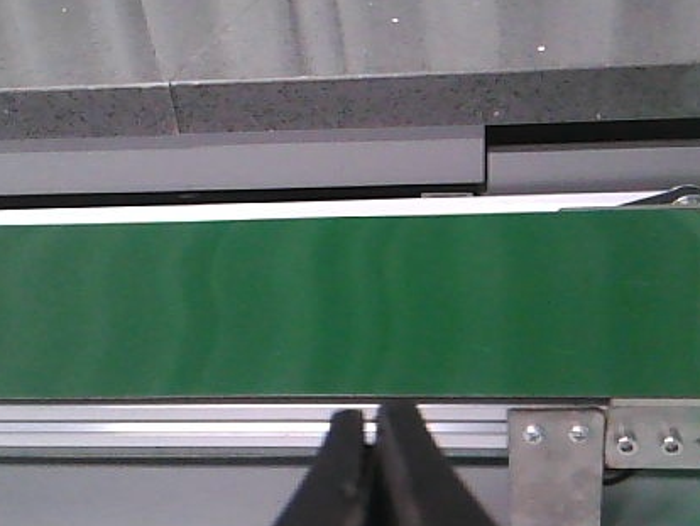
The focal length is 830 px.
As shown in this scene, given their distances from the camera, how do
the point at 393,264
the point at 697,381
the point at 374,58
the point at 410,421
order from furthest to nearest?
the point at 374,58
the point at 393,264
the point at 697,381
the point at 410,421

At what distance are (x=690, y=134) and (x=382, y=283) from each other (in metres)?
0.325

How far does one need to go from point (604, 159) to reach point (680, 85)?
0.241 ft

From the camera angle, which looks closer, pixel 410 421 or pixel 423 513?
pixel 423 513

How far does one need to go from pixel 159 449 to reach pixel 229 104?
31.7 centimetres

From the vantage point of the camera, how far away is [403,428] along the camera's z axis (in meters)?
0.104

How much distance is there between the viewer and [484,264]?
380 mm

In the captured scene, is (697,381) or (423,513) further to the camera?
(697,381)

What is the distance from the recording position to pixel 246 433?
1.031 ft

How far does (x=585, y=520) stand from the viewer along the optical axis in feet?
1.030

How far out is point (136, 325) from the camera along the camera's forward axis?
360 millimetres

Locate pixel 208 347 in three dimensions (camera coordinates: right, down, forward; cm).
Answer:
(-5.7, 3.4, 34.0)

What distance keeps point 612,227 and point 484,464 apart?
0.140 m

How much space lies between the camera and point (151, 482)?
0.377 metres

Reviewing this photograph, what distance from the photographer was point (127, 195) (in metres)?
0.648

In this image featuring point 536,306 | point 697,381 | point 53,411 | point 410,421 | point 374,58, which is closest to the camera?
point 410,421

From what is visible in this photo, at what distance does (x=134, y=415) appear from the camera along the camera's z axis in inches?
12.39

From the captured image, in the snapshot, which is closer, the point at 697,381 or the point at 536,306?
the point at 697,381

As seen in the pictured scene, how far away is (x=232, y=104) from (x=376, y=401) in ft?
1.111

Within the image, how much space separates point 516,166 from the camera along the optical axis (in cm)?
60.1

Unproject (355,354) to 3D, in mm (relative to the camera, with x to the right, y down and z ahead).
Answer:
(2, 36, 329)

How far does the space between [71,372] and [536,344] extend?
18.2 cm

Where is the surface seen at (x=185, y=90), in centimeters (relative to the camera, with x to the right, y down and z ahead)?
(-11.6, -12.1, 58.6)
